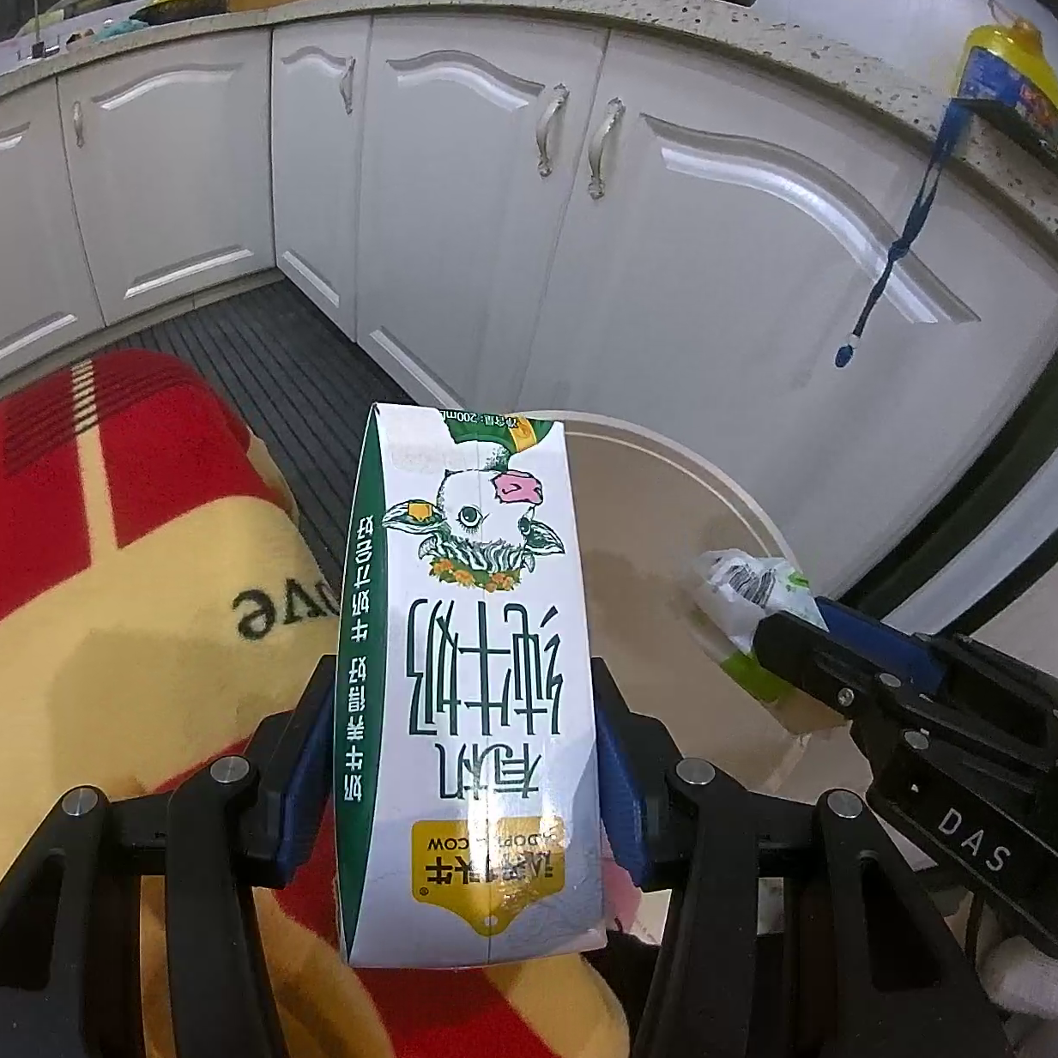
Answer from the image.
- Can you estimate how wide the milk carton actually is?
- 4.7 centimeters
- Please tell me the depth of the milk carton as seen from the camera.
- 9.3 centimeters
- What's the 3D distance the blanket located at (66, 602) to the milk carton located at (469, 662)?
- 14.6 centimeters
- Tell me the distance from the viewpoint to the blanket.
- 14.3 centimeters
